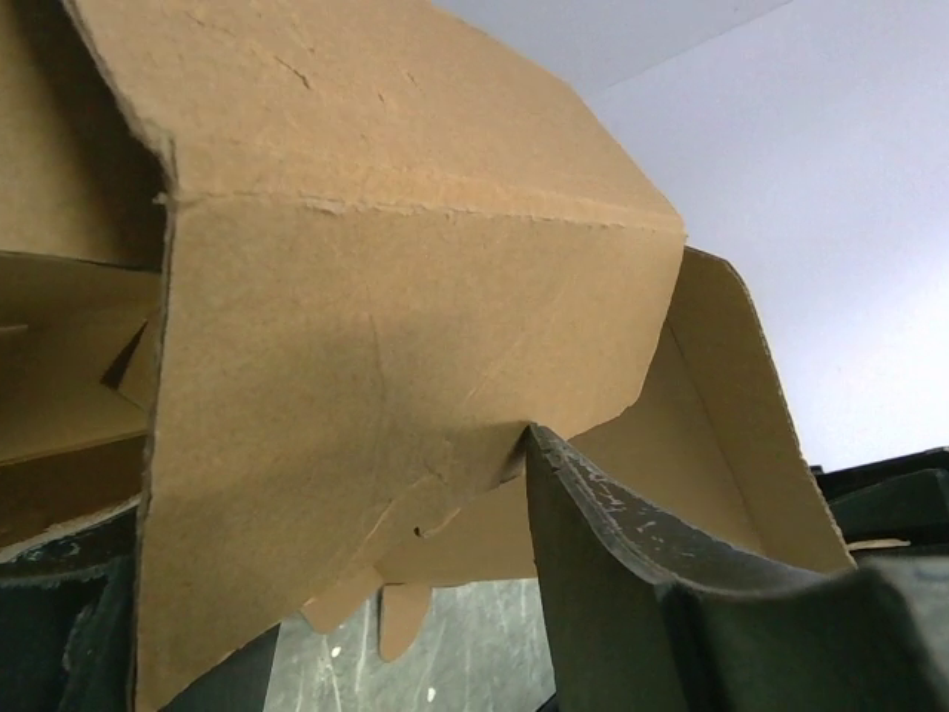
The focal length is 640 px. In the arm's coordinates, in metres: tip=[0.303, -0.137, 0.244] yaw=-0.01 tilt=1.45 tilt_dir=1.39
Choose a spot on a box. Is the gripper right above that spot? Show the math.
Box: pixel (245, 245)
Where the gripper would land: (415, 435)
Offset right in the image ≈ -0.078 m
Offset up in the image ≈ -0.012 m (measured in the arm's xy plane; from this camera angle, the point appears above the landing spot)
Image right, in the arm's axes = (cos(yaw), sin(yaw)) = (cos(-0.01), sin(-0.01)) = (1.000, -0.010)
Image up, in the arm's axes = (-sin(yaw), cos(yaw)) = (0.010, 1.000)
Move = offset right · image right + offset up · image up = -0.078 · (1.000, -0.010) + (-0.012) · (0.010, 1.000) = (-0.078, -0.011) m
Goal = tip + move = (0.303, -0.137) + (-0.078, -0.011) = (0.225, -0.148) m
Length of the move = √((-0.078)² + (-0.011)²) = 0.079 m
Lined up (within 0.02 m)? 0.079 ≥ 0.02, so no
